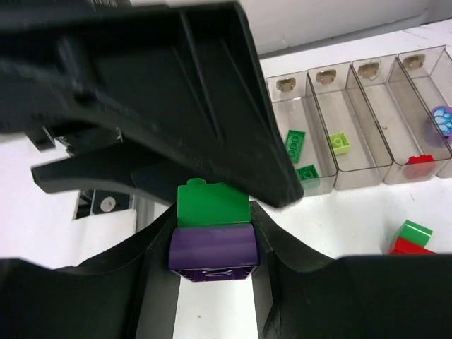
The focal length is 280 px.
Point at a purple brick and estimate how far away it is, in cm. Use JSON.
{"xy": [212, 253], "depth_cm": 10.3}
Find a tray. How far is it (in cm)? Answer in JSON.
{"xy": [357, 67], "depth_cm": 51.8}
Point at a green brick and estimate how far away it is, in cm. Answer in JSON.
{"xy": [212, 205], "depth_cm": 12.2}
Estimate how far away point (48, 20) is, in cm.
8.1
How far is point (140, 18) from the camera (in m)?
0.093
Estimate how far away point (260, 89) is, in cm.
10.8
